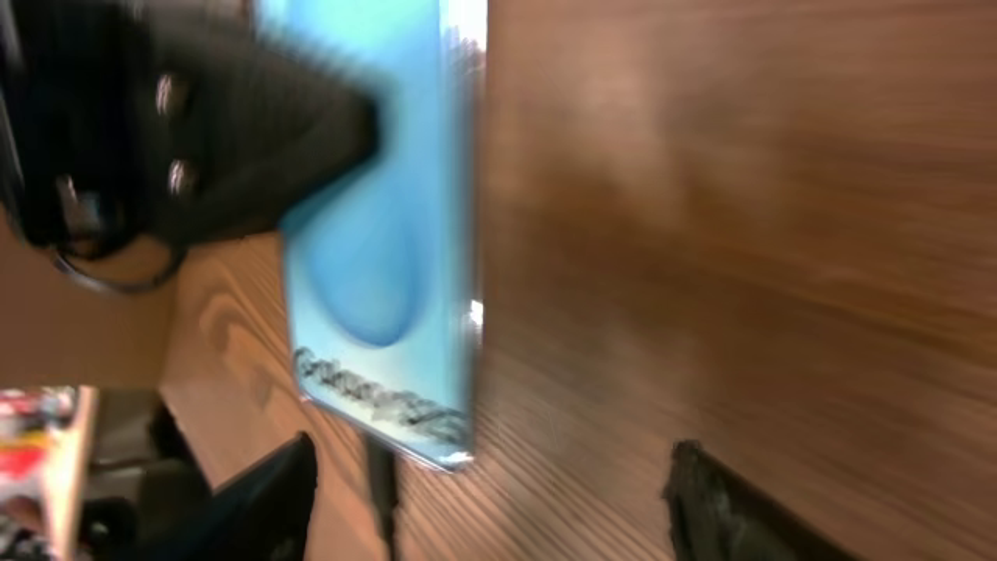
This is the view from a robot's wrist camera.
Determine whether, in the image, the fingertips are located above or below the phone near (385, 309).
below
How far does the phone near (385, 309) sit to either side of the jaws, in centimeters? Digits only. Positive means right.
-2.6
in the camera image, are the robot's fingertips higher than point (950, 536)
yes
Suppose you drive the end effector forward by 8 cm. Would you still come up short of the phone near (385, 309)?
no
